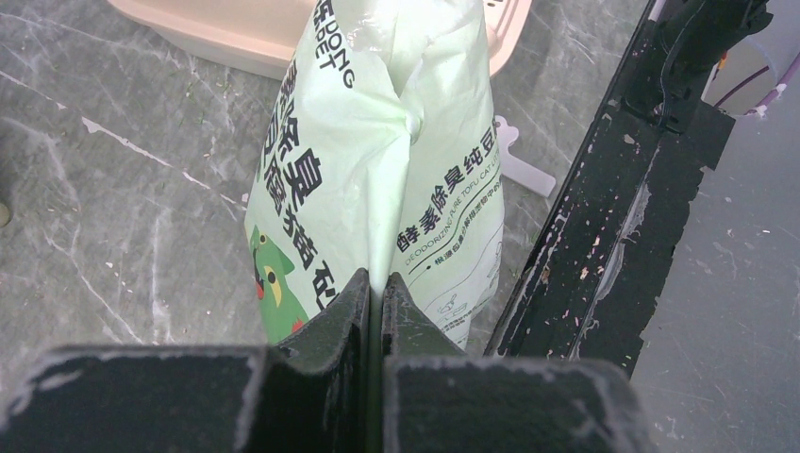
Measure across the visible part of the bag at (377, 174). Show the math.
Actual size: about 12.9 cm
Endpoints: (257, 174), (499, 174)
Apparent size = 499 - 257 = 242 px
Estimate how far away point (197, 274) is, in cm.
35.5
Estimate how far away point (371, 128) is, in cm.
15.3
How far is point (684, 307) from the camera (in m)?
0.369
